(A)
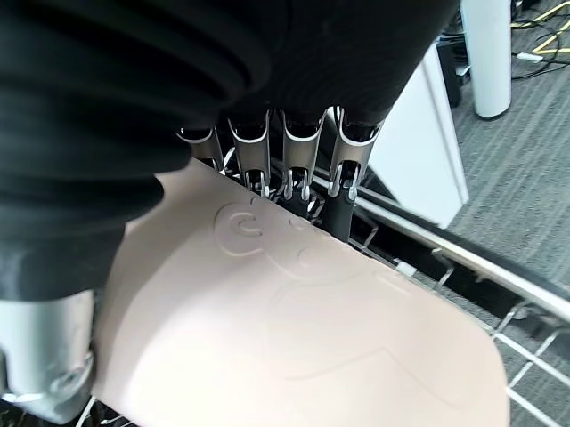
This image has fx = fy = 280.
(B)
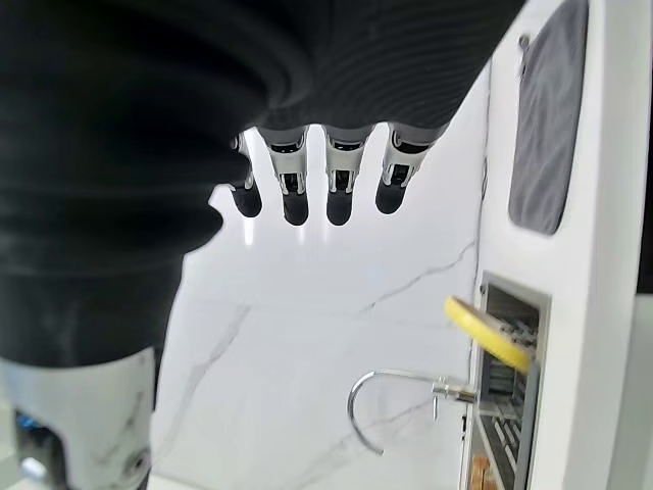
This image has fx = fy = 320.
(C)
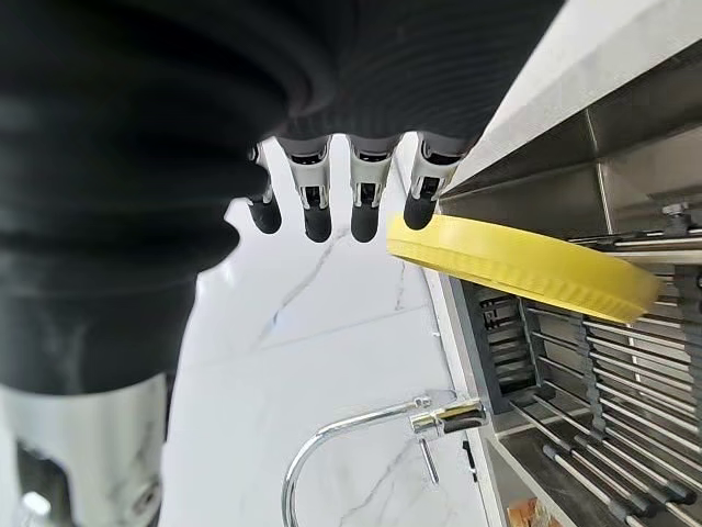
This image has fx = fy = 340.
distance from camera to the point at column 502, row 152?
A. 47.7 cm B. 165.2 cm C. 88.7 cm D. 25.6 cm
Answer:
D.
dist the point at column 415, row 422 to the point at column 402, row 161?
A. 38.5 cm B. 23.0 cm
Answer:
A.
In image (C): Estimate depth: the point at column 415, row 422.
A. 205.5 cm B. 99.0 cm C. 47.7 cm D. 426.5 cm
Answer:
C.
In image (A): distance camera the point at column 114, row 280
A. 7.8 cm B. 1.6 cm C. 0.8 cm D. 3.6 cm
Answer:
A.
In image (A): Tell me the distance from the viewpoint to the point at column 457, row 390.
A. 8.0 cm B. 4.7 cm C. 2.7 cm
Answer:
A.
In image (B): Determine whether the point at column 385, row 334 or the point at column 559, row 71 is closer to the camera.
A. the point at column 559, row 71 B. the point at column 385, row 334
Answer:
A.
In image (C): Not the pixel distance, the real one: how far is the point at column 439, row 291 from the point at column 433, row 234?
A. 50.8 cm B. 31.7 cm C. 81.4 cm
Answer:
B.
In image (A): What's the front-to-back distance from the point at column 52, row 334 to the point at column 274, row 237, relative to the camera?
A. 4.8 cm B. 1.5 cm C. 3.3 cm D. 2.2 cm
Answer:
C.
